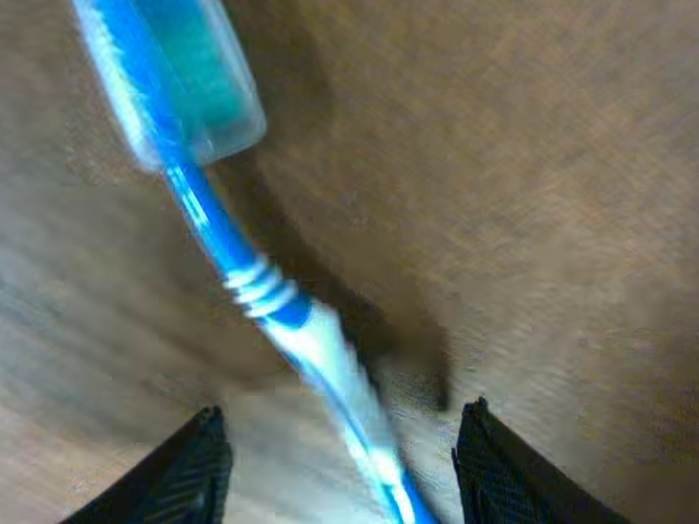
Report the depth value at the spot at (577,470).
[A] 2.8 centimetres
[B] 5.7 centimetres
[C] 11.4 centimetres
[C]
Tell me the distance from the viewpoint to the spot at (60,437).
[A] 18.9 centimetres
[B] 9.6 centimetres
[B]
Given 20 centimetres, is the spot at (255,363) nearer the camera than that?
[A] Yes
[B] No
[A]
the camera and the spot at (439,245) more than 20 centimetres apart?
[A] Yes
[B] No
[B]
